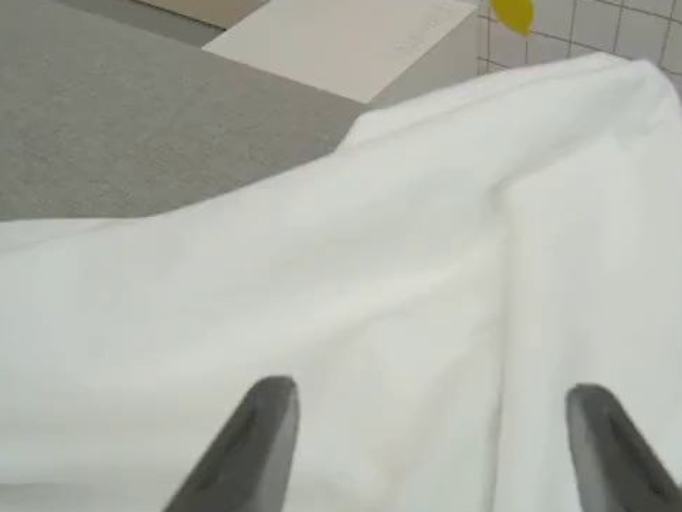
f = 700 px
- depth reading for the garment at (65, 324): 19.8 cm
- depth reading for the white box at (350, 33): 79.9 cm
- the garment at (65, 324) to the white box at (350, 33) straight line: 66.1 cm
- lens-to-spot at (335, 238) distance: 20.0 cm
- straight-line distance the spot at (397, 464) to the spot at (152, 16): 113.4 cm
